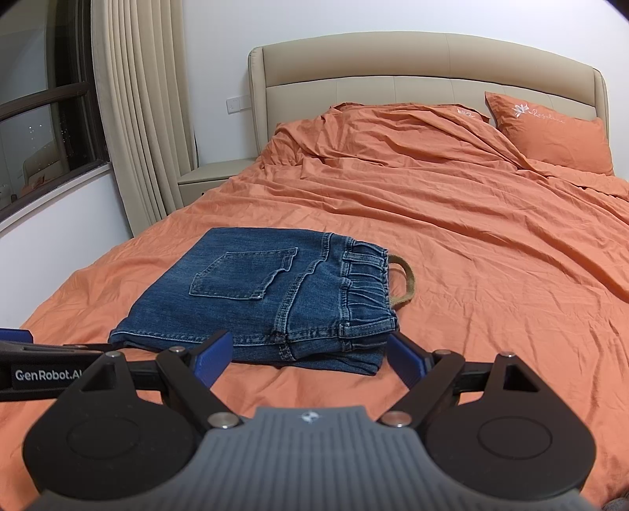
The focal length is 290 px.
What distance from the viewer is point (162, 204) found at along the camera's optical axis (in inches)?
50.72

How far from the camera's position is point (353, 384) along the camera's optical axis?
0.257 meters

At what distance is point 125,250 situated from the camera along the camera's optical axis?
512 mm

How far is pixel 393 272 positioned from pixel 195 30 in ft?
5.878

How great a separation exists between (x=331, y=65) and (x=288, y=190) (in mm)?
904

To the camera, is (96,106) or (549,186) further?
(96,106)

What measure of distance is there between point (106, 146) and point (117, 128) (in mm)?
228

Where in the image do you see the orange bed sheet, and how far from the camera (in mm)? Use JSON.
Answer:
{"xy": [491, 256], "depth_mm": 424}

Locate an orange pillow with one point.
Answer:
(550, 133)

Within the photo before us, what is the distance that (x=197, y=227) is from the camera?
57.9 cm

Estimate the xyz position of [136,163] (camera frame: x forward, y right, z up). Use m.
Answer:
(1.090, -0.786, 0.451)

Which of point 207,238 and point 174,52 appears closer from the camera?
point 207,238

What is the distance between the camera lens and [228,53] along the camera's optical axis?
128.1cm

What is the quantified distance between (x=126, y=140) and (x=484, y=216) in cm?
133.5

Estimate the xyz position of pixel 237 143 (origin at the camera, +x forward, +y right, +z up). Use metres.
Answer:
(1.579, -0.435, 0.703)

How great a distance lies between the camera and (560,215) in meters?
0.515

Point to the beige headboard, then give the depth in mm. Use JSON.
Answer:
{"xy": [393, 70], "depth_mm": 1099}

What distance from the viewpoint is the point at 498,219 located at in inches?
20.59

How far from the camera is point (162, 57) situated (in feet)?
3.649

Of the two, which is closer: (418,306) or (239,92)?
(418,306)
